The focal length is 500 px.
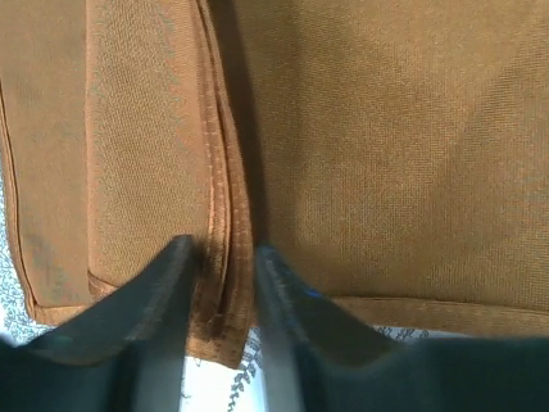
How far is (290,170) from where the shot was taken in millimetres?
152

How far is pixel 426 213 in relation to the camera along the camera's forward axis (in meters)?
0.139

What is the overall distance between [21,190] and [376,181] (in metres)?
0.147

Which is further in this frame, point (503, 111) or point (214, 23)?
point (214, 23)

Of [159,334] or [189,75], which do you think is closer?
[159,334]

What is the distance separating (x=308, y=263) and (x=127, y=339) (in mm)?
85

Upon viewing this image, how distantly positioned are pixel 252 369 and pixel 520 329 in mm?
82

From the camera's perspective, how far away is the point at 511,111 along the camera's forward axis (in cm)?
13.0

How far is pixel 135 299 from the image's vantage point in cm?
9.3

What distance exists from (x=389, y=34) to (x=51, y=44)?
0.417 feet

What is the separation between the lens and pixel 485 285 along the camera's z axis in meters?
0.136

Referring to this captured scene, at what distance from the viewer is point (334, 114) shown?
0.146m

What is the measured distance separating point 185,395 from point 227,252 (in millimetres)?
70

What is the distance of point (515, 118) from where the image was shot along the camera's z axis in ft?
0.426

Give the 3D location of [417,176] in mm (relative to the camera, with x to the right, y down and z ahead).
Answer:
(38, -8, 139)

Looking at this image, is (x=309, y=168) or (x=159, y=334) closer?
(x=159, y=334)

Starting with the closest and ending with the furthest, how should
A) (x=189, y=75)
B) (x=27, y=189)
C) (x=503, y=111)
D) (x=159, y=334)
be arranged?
(x=159, y=334) < (x=503, y=111) < (x=189, y=75) < (x=27, y=189)

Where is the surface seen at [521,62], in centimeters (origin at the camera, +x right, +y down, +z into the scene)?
(6.1, -3.5, 12.8)

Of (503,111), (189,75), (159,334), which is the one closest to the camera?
(159,334)

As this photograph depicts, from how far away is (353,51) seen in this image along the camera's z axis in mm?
141

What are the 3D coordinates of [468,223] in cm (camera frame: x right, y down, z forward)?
(5.0, 0.5, 13.5)

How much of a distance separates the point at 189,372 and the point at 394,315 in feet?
0.260

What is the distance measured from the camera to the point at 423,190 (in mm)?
138
